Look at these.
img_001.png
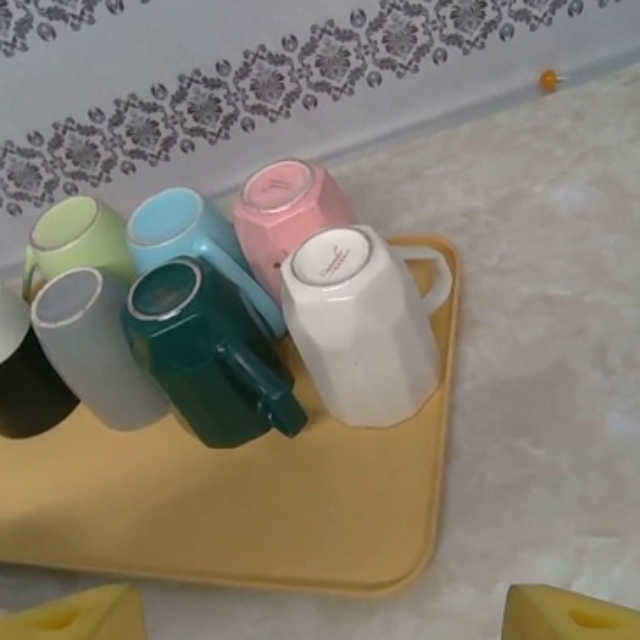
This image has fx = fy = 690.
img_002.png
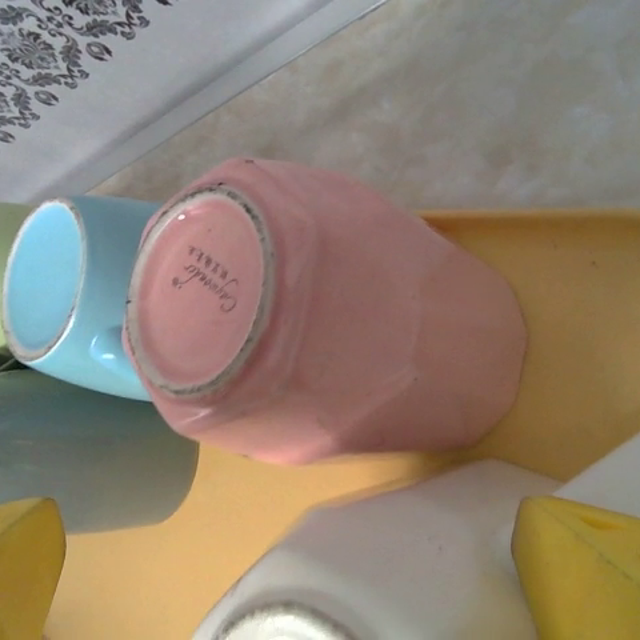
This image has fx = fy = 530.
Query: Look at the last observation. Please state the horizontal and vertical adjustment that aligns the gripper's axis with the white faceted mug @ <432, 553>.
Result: 0.025 metres right, 0.003 metres down.
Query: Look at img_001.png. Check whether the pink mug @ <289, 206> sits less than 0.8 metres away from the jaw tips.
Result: Yes.
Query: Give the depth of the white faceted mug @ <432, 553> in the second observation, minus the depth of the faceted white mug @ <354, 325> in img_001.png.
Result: -0.275 metres.
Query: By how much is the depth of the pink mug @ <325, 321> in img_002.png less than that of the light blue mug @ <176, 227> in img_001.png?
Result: 0.345 metres.
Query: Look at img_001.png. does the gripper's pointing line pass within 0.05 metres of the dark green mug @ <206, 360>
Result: No.
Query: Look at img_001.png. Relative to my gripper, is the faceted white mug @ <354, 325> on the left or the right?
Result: Right.
